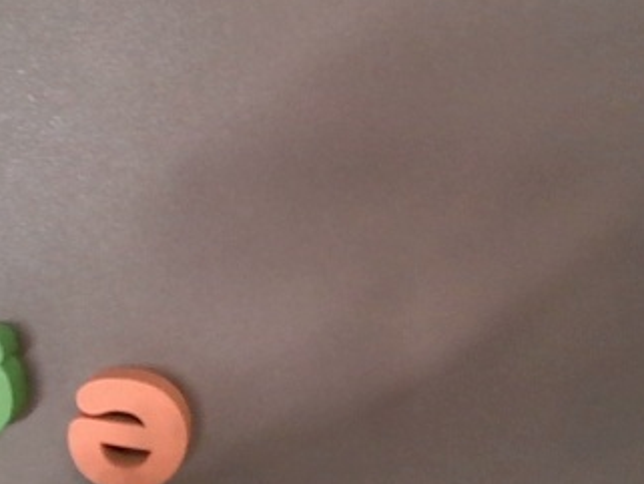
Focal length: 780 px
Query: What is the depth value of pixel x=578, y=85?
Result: About 16.2cm from the camera.
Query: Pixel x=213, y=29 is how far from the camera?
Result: Pixel x=213, y=29 sits about 16.0cm away.
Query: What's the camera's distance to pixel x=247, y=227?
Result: I'd estimate 16.6cm.
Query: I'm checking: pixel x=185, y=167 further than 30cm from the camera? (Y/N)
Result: N
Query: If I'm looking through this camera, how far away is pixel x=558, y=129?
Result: It's 16.3cm away.
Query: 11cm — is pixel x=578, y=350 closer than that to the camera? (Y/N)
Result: N
